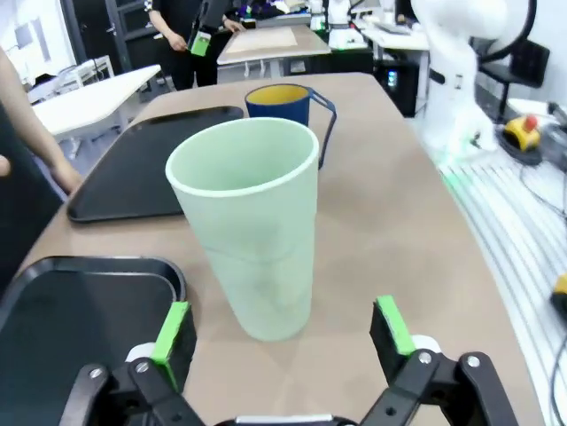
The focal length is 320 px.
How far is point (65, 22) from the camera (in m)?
3.447
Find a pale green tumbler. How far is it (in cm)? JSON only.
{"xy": [249, 231], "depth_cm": 16.3}
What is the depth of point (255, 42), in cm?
198.8
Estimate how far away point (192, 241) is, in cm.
35.9
